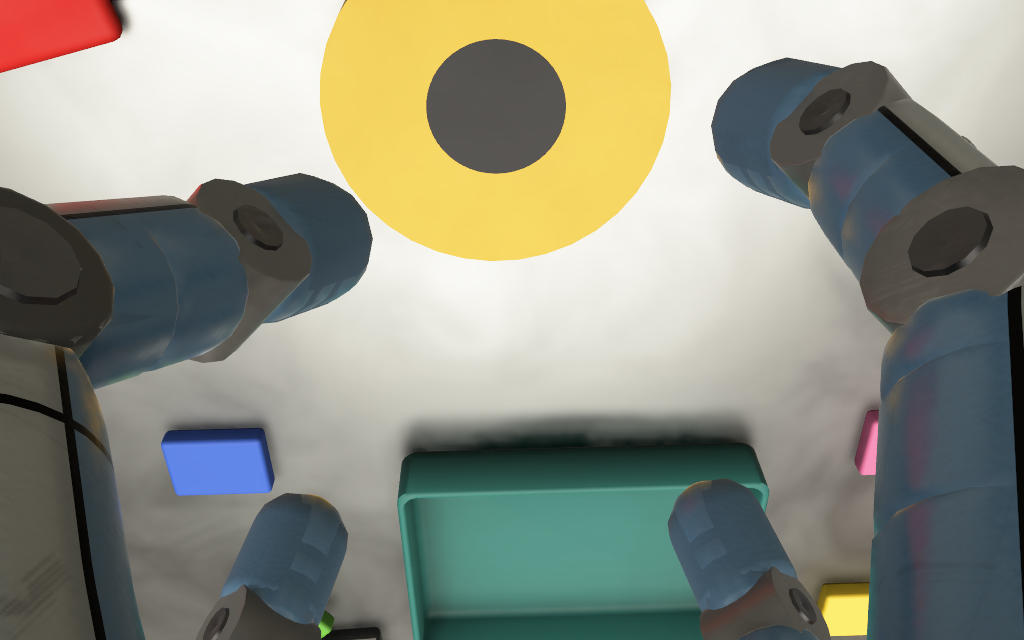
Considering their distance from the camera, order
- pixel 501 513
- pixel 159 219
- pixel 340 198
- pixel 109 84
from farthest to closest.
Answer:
pixel 501 513, pixel 109 84, pixel 340 198, pixel 159 219

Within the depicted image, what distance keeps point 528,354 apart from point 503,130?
0.10m

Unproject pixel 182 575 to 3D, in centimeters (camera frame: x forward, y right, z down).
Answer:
(39.3, -14.3, 11.1)

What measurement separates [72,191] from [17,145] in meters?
0.02

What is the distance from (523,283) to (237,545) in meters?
0.18

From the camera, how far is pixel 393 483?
366 millimetres

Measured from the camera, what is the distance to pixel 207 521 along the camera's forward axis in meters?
0.38

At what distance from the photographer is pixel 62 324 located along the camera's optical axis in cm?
6.2

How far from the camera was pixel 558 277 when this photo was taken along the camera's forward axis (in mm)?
314

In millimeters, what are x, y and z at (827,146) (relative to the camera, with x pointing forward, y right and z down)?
(86, 30, -16)

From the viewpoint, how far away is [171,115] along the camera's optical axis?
10.95 inches

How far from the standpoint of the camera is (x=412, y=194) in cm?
27.3

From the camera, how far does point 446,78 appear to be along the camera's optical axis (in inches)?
9.97

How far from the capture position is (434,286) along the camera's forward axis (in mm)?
315

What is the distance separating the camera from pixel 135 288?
7.2cm

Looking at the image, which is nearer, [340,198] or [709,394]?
[340,198]

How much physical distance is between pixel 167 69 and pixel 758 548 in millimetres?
223

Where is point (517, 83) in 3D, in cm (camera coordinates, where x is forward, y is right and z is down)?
(25.4, 0.2, -6.7)

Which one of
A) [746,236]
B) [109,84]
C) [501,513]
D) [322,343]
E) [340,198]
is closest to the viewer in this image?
[340,198]

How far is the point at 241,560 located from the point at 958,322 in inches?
4.34

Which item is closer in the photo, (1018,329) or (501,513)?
(1018,329)

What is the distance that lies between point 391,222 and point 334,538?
0.494ft

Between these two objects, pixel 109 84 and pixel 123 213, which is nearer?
pixel 123 213
